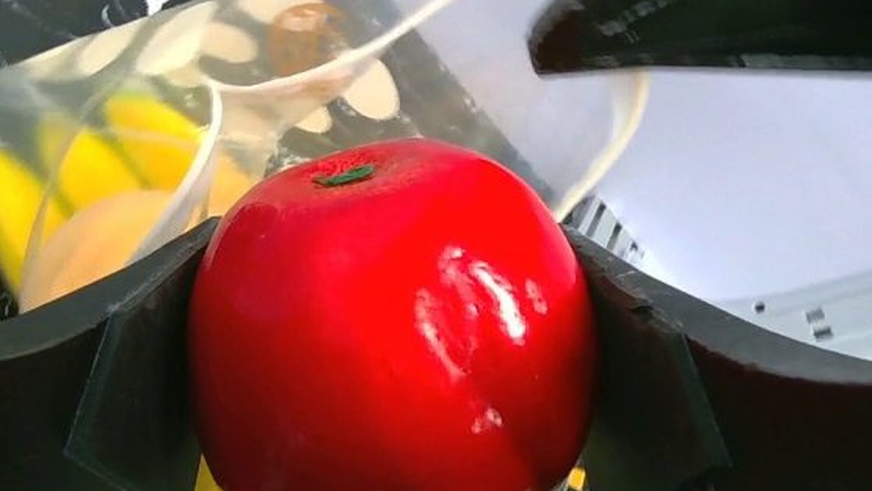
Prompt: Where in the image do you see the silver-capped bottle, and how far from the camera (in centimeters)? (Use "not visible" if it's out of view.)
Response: not visible

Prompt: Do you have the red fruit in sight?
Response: Yes

